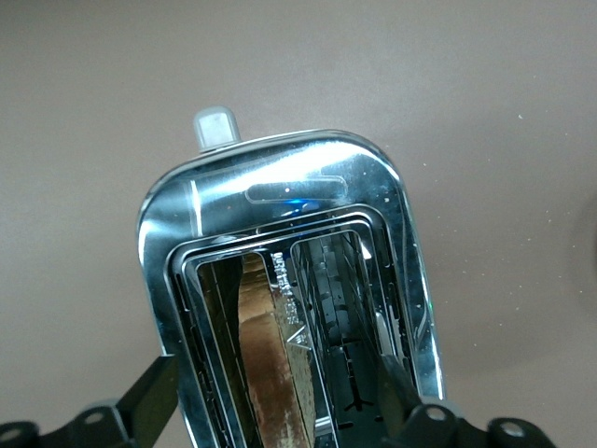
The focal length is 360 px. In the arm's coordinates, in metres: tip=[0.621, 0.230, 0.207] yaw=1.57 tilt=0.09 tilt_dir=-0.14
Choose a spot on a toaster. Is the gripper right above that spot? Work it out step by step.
Toaster: at (281, 256)
Going straight down, the gripper lands at: (278, 364)
Offset right in the picture ≈ 0.000 m
Offset up in the picture ≈ 0.042 m
Picture right, in the arm's axes = (cos(yaw), sin(yaw)) = (cos(1.57), sin(1.57)) = (0.001, 1.000)
Picture up, in the arm's axes = (-sin(yaw), cos(yaw)) = (-1.000, 0.001)
Move = offset right × picture right + offset up × picture up = 0.000 × (0.001, 1.000) + 0.042 × (-1.000, 0.001) = (-0.042, 0.000) m
Goal = tip + move = (0.621, 0.230) + (-0.042, 0.000) = (0.579, 0.230) m
Length of the move = √((-0.042)² + 0.000²) = 0.042 m
Lined up (within 0.02 m)? 0.042 ≥ 0.02, so no
